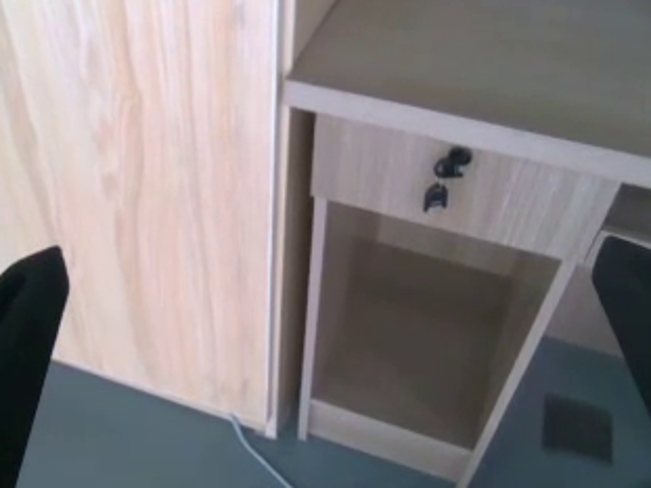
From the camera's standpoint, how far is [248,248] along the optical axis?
30.33 inches

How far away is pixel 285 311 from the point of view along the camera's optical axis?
85.0cm

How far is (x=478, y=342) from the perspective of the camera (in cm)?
108.3

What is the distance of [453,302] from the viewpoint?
44.61 inches

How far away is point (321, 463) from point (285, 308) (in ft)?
1.05

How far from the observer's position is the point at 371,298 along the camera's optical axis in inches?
44.28

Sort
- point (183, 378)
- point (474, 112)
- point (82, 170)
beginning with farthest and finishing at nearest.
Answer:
1. point (183, 378)
2. point (82, 170)
3. point (474, 112)

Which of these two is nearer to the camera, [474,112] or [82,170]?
[474,112]

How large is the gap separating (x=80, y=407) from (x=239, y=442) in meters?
0.26

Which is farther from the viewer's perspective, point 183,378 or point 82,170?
point 183,378

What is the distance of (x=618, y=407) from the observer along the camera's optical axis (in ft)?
3.78

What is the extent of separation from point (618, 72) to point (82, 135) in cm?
52.7

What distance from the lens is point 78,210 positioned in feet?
2.64

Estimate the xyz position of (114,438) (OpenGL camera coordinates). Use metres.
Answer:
(-0.327, -0.301, -1.028)

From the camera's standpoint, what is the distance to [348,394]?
1006mm

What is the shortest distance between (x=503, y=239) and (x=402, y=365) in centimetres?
41.0

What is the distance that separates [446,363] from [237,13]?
64.6 cm

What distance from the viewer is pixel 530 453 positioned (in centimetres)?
108.3

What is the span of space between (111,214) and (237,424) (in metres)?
0.42

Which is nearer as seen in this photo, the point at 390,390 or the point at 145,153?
the point at 145,153

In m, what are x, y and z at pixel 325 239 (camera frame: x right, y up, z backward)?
(-0.002, 0.003, -0.772)

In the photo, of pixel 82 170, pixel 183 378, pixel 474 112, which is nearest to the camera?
pixel 474 112

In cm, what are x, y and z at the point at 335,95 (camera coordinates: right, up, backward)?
(0.7, 12.8, -61.9)
